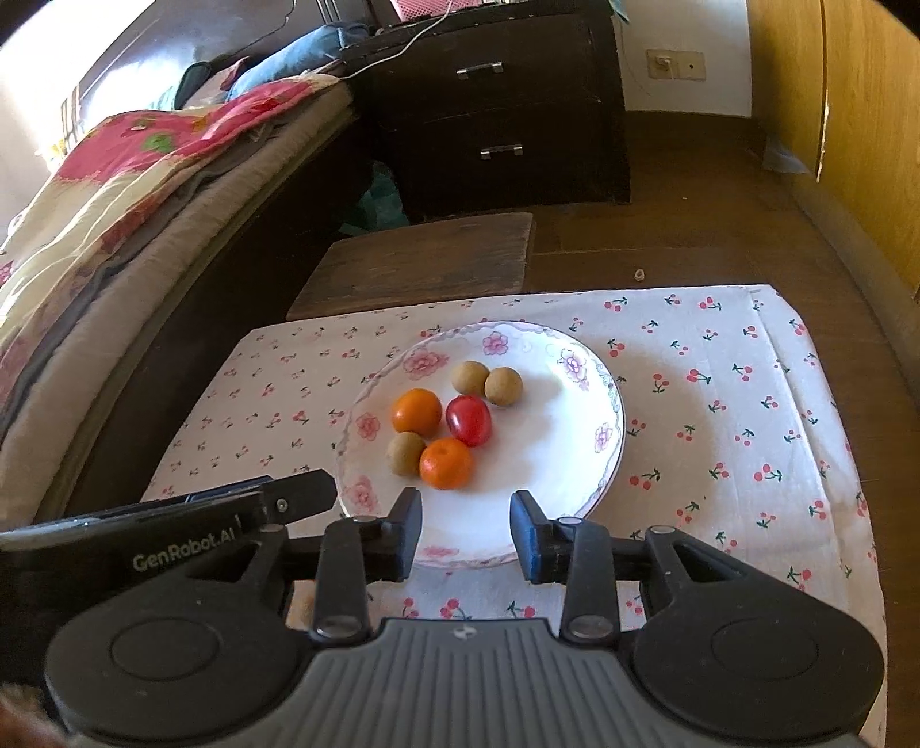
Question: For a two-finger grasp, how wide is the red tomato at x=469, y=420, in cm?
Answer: approximately 2.9 centimeters

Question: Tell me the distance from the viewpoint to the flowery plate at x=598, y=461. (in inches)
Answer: approximately 9.1 inches

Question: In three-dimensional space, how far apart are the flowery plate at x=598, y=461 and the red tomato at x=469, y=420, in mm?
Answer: approximately 85 millimeters

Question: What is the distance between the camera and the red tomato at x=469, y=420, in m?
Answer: approximately 0.270 meters

